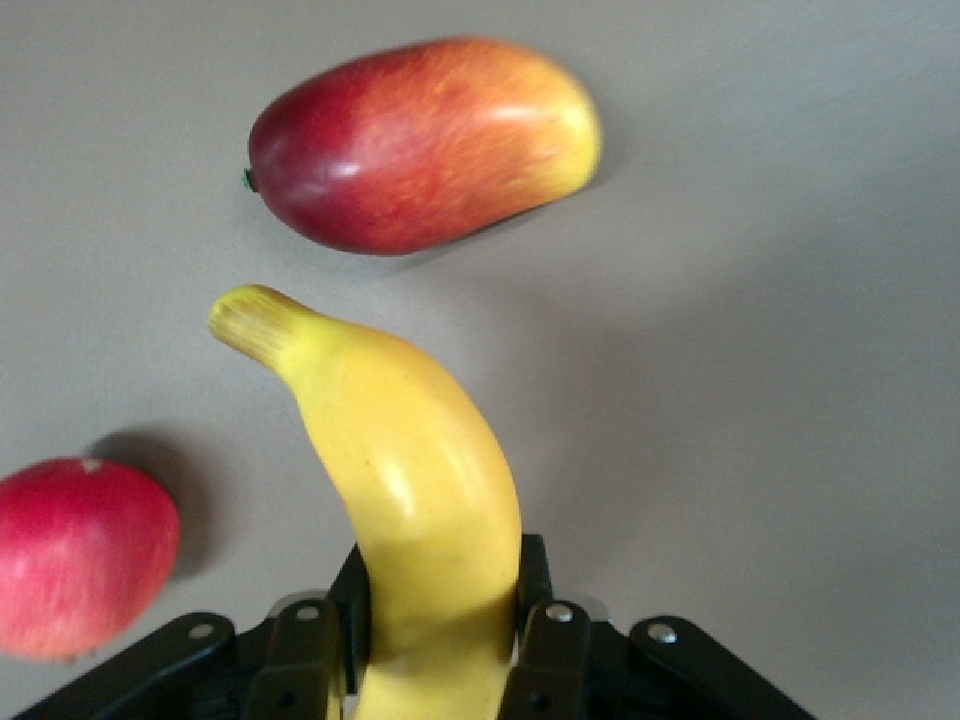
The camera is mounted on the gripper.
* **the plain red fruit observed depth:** 21 cm
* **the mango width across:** 6 cm
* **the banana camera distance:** 13 cm
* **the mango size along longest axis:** 12 cm
